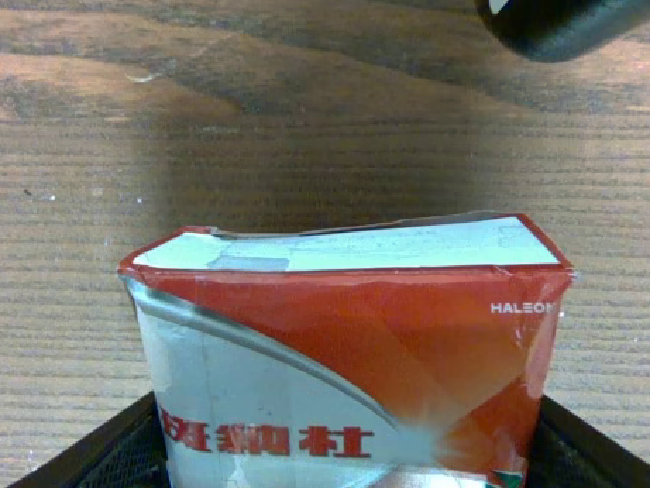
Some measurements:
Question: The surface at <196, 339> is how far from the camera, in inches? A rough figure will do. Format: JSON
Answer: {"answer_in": 3}

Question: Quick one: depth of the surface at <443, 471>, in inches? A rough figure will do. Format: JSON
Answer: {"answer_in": 3}

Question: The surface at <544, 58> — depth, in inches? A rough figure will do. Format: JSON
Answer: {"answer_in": 5}

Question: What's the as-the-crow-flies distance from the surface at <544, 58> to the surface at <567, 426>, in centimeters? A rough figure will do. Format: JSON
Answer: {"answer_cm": 9}

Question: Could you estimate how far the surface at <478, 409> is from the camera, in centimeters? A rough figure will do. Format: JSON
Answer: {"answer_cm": 7}

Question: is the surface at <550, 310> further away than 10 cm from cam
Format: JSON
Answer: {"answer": false}

